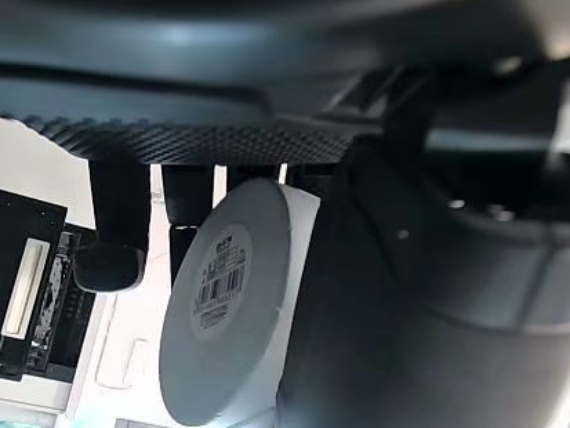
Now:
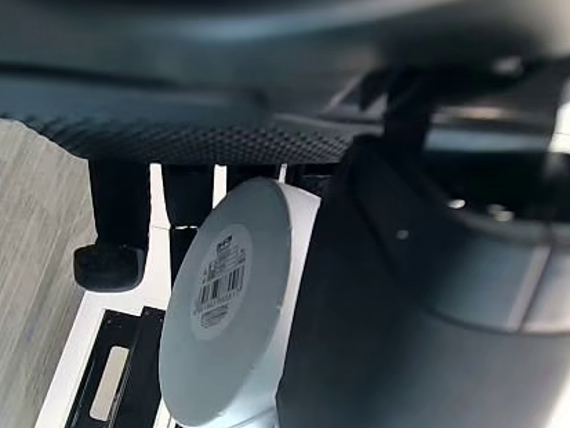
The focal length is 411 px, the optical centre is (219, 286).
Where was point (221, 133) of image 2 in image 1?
on the gripper
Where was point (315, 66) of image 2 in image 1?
on the gripper
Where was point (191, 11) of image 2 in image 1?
on the gripper
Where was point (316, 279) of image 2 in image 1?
on the gripper
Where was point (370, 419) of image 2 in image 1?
on the gripper
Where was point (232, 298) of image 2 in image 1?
moved
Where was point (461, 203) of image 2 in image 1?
on the gripper
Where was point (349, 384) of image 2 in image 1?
on the gripper
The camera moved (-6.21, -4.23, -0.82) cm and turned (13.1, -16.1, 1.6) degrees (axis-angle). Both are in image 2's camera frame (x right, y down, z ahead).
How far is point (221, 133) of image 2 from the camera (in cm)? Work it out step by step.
In image 1: it moves with the camera, so can't triangulate
Depth by eye ≈ 8.1 cm
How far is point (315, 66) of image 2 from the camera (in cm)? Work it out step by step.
In image 1: it moves with the camera, so can't triangulate
Depth by eye ≈ 4.5 cm
